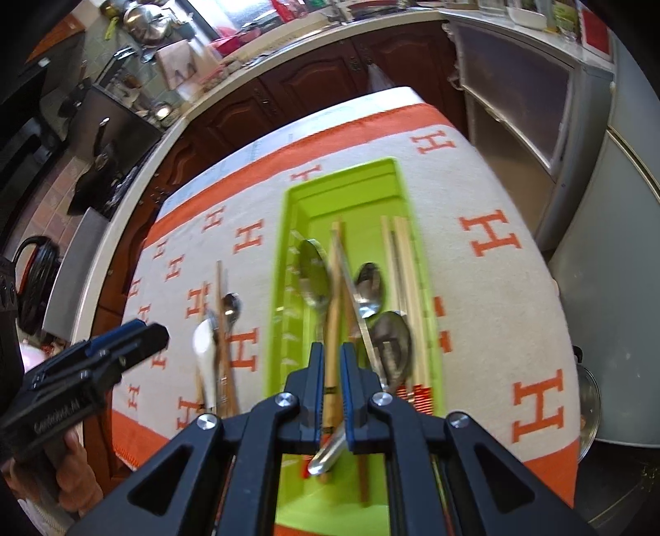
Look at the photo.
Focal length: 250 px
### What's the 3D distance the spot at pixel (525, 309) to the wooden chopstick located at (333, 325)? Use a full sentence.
As the crow flies, the spot at pixel (525, 309) to the wooden chopstick located at (333, 325) is 15.5 cm.

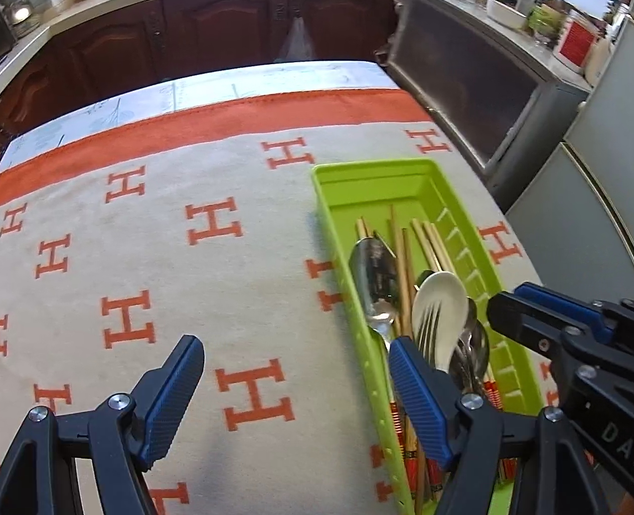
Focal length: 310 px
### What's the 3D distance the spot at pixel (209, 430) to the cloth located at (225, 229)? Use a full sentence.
As the crow flies, the spot at pixel (209, 430) to the cloth located at (225, 229) is 16.1 cm.

